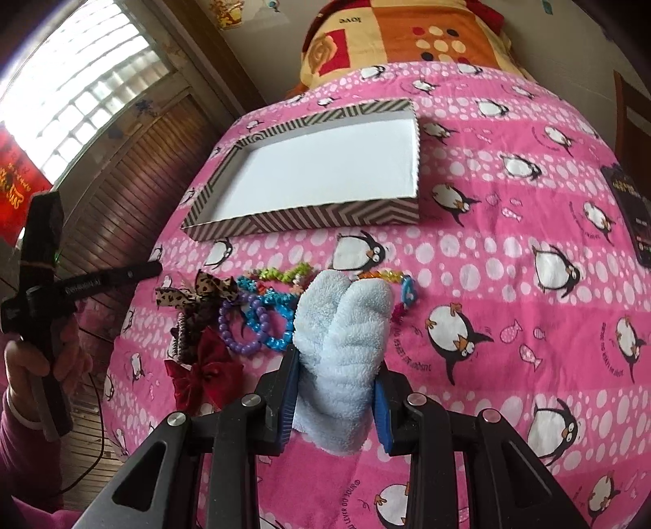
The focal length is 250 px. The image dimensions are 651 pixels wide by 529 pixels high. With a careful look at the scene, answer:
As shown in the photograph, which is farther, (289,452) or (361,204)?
(361,204)

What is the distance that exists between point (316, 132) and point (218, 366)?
38.1 cm

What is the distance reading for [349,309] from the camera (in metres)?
0.102

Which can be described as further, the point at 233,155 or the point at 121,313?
the point at 121,313

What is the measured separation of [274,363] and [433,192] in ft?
0.753

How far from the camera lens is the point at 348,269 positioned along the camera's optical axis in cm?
22.7

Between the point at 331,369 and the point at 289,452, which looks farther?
the point at 289,452

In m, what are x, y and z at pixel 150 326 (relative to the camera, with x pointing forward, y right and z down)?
(0.305, -0.265, 0.057)

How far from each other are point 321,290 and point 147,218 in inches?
24.62

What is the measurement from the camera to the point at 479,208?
20.4 centimetres

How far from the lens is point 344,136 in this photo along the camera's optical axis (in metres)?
0.332

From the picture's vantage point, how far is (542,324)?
140 mm

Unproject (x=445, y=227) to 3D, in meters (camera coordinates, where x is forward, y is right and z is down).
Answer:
(0.210, 0.109, -0.057)

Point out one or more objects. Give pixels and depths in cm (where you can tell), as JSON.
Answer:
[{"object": "shallow striped box", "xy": [309, 217], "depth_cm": 24.6}, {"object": "pink blanket", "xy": [488, 284], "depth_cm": 17.3}, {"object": "dark booklet", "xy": [627, 211]}, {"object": "leopard-print bow", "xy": [195, 293]}, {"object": "red bow", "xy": [204, 374], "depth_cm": 21.5}, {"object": "pale blue fluffy scrunchie", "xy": [345, 346], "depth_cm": 9.9}]

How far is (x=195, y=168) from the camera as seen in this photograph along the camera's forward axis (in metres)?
0.612

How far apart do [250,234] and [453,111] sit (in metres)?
0.351

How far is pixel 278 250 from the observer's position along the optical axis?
0.272 meters

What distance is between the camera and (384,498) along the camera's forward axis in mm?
128
